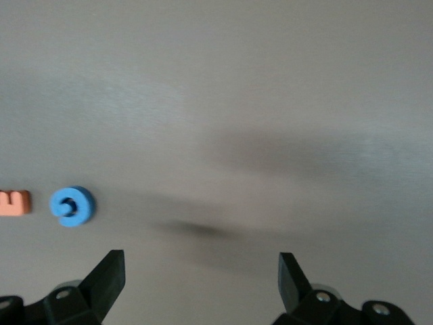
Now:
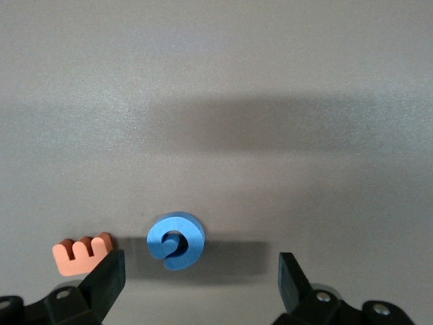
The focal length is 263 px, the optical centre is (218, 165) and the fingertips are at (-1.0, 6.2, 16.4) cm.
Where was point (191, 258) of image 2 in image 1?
[77, 220]
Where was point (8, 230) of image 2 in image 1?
out of view
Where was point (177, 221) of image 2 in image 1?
[73, 192]
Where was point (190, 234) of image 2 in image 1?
[80, 203]
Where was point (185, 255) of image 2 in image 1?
[74, 217]
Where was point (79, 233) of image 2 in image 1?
[6, 186]
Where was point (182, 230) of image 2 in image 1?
[74, 198]
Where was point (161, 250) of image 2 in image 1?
[58, 210]
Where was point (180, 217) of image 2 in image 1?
[76, 189]
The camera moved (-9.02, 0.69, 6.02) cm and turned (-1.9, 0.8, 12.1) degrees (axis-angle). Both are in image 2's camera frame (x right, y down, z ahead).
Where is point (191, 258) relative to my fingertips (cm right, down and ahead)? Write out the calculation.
Match in image 1: (77, 220)
Lens distortion: small
With the camera's turn undone = (77, 220) rotated by (1.9, -0.8, -12.1) degrees = (87, 240)
Parallax in x = 87 - 191 = -104 px
Pixels from centre = 87 - 218 = -131 px
Depth = (focal length * move right - pixels from centre * move ahead) / parallax = (263 * (-9.02) - (-131) * 6.02) / (-104) = (-2372.26 - (-788.62)) / (-104) = -1583.64 / (-104) = 15.2 cm
Right of the camera = (x - centre x) * depth / focal length = (191 - 218) * 15.2 / 263 = -1.6 cm
Down from the camera = (y - centre y) * depth / focal length = (258 - 165) * 15.2 / 263 = 5.4 cm
From the fingertips = (right, down, depth) - fingertips = (-1.6, 5.4, 15.2) - (-1.0, 6.2, 16.4) = (-0.6, -0.8, -1.2) cm
Between the fingers? yes
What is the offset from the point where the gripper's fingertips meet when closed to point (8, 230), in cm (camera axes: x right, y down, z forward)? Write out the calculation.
Match in image 1: out of view, so can't triangulate
Depth by eye ≈ 15.6 cm
Right of the camera ≈ -12.6 cm
Down from the camera ≈ 3.9 cm
From the fingertips = (right, down, depth) - fingertips = (-12.6, 3.9, 15.6) - (-1.0, 6.2, 16.4) = (-11.6, -2.3, -0.8) cm
Between the fingers? no
